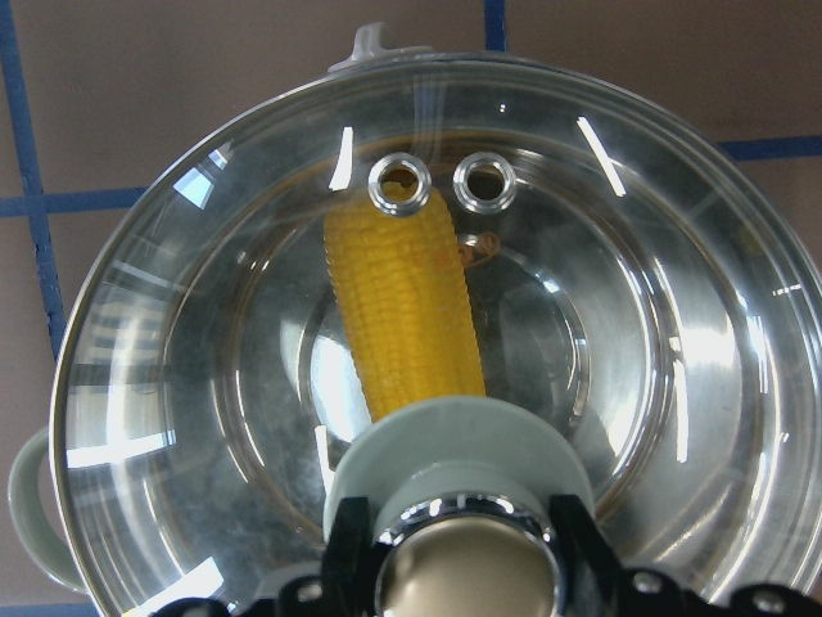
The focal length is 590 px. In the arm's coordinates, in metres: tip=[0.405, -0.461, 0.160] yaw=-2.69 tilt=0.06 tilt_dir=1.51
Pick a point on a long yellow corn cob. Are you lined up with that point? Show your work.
Long yellow corn cob: pixel (394, 269)
Going straight down, the gripper lands at: (459, 527)
Gap right in the image ≈ -0.020 m
Gap up in the image ≈ 0.065 m
Image right, in the arm's axes = (cos(yaw), sin(yaw)) = (cos(-2.69), sin(-2.69)) = (-0.900, -0.436)
Image up, in the arm's axes = (-sin(yaw), cos(yaw)) = (0.436, -0.900)
Move = gap right * image right + gap up * image up = -0.020 * (-0.900, -0.436) + 0.065 * (0.436, -0.900) = (0.046, -0.050) m
Goal = tip + move = (0.405, -0.461) + (0.046, -0.050) = (0.451, -0.511) m
Length of the move = sqrt(0.046^2 + (-0.050)^2) = 0.068 m
Lined up (within 0.02 m)? 0.068 >= 0.02, so no
